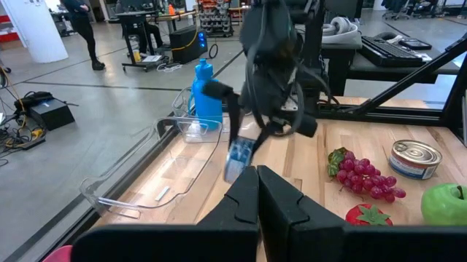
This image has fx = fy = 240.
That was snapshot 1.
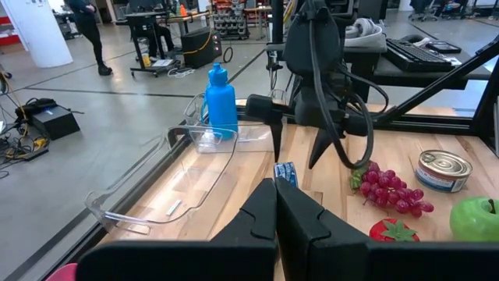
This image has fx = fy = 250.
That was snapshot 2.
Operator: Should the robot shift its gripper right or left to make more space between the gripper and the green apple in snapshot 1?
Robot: Left
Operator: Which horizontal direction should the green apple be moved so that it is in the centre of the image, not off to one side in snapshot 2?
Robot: Left
